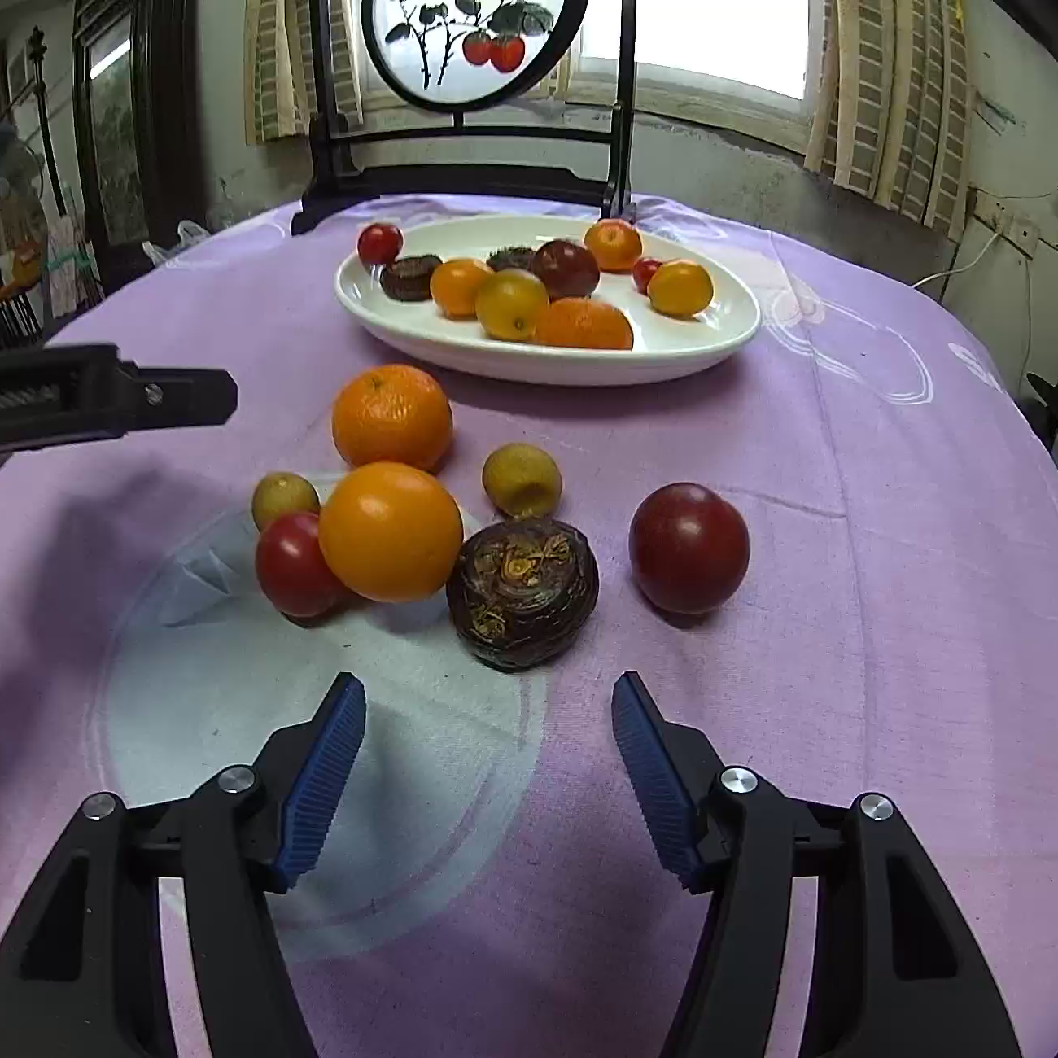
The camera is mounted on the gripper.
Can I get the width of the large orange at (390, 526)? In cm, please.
About 3.7 cm.
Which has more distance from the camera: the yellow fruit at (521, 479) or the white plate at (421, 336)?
The white plate is further.
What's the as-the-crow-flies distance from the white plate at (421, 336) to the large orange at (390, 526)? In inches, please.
Straight line: 4.5 in.
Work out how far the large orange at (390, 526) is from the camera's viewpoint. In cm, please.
Roughly 12.0 cm.
